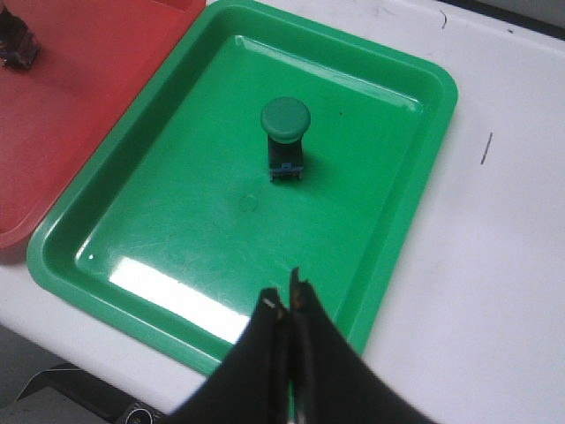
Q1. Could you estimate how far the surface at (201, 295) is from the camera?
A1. 34.2 cm

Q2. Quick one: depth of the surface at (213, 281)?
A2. 34.7 cm

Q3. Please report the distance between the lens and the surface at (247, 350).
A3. 8.1 cm

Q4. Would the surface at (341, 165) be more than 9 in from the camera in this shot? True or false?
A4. True

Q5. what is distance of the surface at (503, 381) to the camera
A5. 32.0 cm

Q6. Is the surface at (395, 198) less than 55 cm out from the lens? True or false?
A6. True

